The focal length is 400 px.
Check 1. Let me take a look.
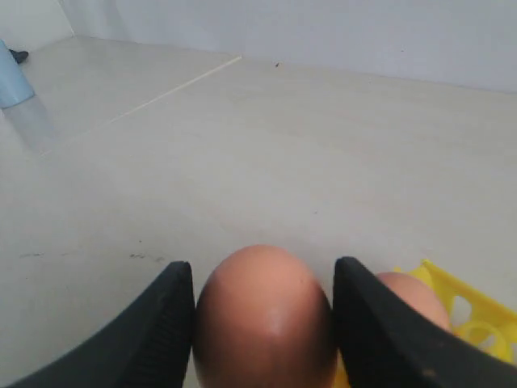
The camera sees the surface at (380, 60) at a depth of 466 mm.
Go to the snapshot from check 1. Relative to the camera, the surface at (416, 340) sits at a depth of 74 mm.
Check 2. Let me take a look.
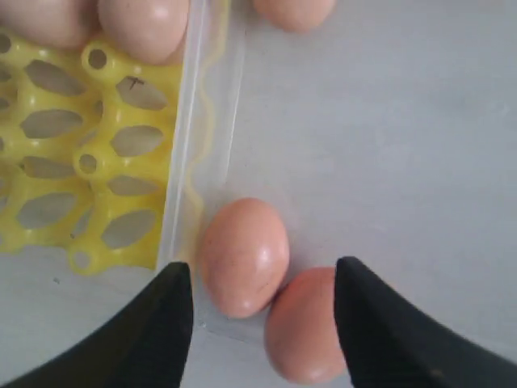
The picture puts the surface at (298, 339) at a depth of 172 mm.
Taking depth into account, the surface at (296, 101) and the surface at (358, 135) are 37 mm apart.
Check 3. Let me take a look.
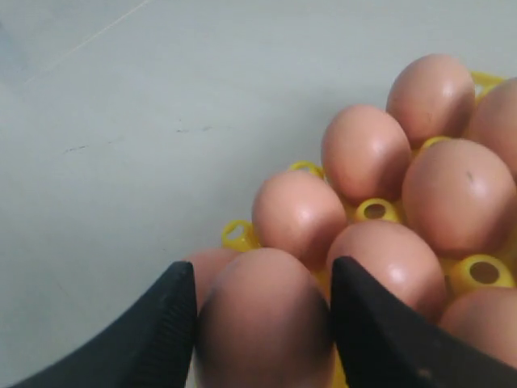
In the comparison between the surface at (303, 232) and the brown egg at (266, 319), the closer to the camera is the brown egg at (266, 319).
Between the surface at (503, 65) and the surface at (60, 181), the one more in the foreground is the surface at (503, 65).
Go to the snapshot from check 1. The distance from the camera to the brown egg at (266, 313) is 103 mm.
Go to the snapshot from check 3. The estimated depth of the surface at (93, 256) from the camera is 296 mm.
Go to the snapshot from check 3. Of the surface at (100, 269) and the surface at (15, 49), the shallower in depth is the surface at (100, 269).
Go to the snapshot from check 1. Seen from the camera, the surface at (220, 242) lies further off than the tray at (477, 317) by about 142 mm.
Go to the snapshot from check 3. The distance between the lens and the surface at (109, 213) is 325 mm.
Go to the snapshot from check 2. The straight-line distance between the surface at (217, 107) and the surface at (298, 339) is 119 mm.
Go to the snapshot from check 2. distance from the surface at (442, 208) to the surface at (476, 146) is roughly 34 mm
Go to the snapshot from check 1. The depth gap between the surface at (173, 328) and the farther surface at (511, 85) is 268 mm.
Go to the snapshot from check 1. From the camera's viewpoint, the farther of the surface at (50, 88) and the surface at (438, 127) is the surface at (50, 88).
